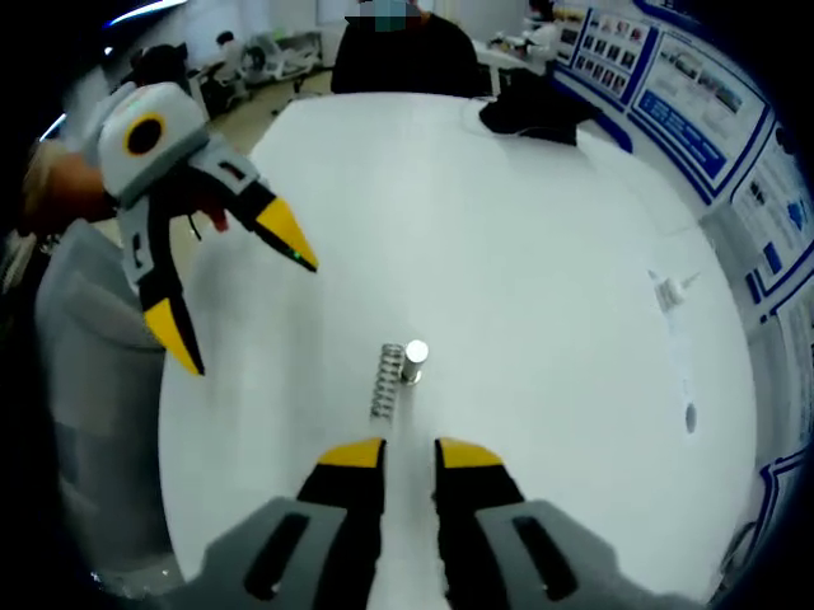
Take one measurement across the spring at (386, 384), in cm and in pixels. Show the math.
Real size ≈ 5.3 cm
Edges: (381, 417), (393, 345)
Size in pixels = √((393 − 381)² + (417 − 345)²) = 73 px
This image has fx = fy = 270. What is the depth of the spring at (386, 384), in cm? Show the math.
Distance = focal length × real size ÷ size in pixels = 270 × 5.3 ÷ 73 = 19.6 cm
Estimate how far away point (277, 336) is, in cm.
19.3
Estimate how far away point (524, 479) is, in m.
0.159
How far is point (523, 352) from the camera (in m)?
0.204
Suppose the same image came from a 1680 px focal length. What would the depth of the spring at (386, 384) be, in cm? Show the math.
Distance = focal length × real size ÷ size in pixels = 1680 × 5.3 ÷ 73 = 122.0 cm
